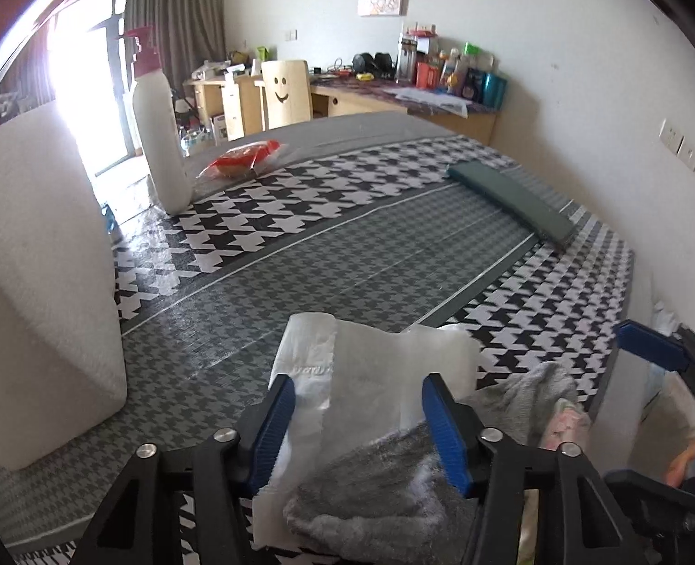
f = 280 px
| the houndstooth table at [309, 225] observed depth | 224 mm |
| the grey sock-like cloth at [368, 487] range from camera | 91 mm |
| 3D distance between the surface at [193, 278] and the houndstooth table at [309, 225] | 99 mm |
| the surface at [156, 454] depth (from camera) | 59 mm |
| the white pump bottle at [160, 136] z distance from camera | 184 mm |
